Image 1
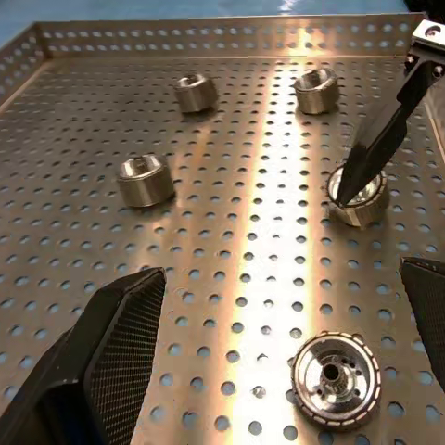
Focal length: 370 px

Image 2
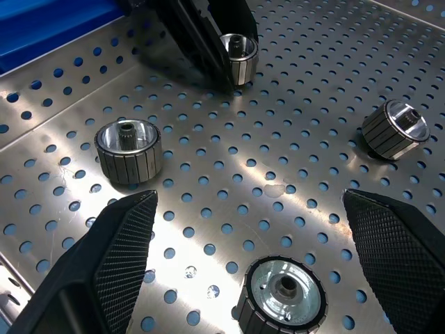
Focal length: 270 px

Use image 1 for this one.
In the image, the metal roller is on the right.
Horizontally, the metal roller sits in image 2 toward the left.
